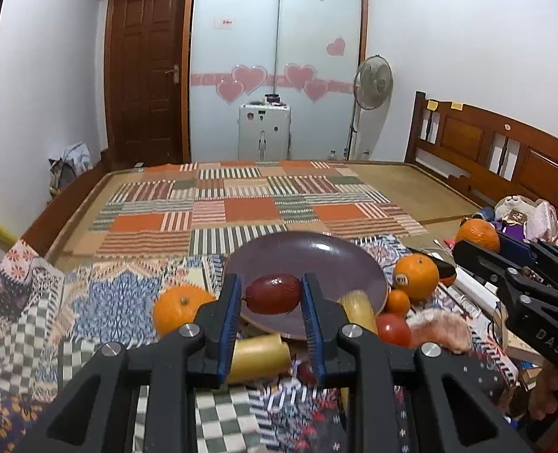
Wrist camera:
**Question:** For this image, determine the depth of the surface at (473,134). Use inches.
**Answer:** around 42.7 in

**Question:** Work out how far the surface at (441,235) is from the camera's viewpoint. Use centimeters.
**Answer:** around 82.6 cm

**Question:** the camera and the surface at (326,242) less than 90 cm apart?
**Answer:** yes

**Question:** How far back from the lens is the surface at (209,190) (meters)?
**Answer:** around 1.021 m

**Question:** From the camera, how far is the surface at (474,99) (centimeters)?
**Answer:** around 102.9 cm

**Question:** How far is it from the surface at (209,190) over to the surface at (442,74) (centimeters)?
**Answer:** around 153.9 cm

